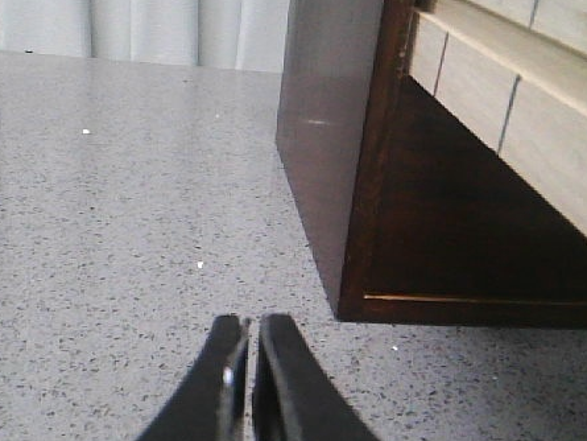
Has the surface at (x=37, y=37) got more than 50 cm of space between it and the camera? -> Yep.
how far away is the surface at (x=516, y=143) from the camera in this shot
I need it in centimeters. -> 17.1
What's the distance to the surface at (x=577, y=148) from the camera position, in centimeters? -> 14.5
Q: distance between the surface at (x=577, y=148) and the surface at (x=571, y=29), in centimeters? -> 2.7
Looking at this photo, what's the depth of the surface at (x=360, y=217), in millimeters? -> 284
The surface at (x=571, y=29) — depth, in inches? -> 5.8
